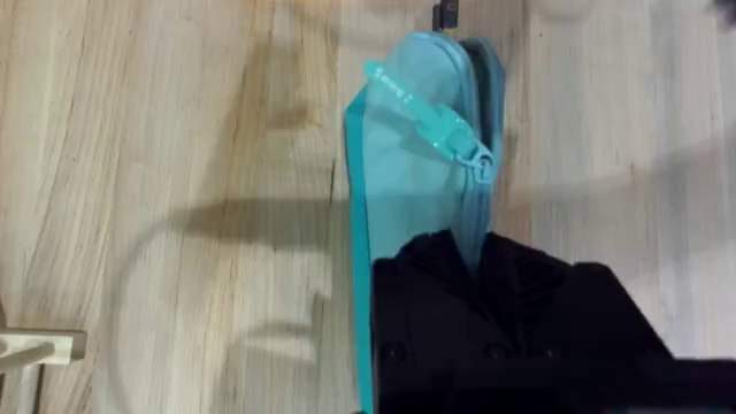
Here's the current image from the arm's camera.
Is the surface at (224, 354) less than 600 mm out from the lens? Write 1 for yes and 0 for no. 1
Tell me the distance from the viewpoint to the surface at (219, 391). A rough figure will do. approx. 257 mm
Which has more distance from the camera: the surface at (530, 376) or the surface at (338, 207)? the surface at (338, 207)
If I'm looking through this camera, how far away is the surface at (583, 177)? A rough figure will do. approx. 292 mm
